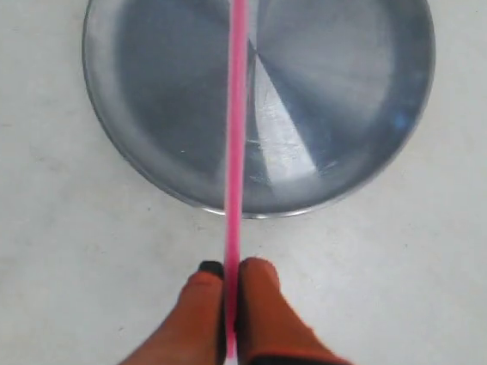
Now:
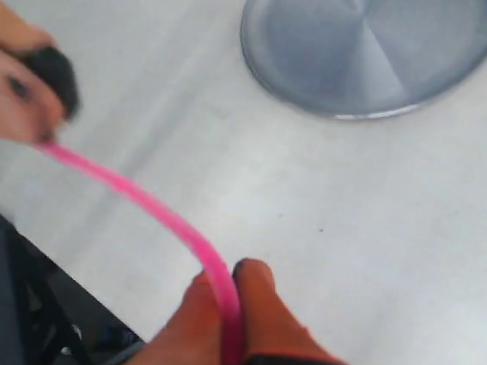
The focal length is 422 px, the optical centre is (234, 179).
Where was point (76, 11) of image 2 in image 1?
out of view
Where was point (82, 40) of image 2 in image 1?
out of view
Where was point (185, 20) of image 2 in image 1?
out of view
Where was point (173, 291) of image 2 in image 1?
out of view
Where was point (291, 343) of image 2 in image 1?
on the gripper
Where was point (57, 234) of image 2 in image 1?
out of view
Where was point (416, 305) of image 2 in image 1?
out of view
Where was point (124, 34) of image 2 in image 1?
out of view
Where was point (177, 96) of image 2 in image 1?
out of view
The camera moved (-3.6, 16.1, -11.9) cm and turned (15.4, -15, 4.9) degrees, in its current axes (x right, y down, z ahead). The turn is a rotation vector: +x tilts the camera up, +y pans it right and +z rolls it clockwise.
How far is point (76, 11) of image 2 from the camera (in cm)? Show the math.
Same point in image 1: out of view, so can't triangulate
Depth ≈ 60.1 cm
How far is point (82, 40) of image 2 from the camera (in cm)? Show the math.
Same point in image 1: out of view, so can't triangulate
Depth ≈ 57.5 cm
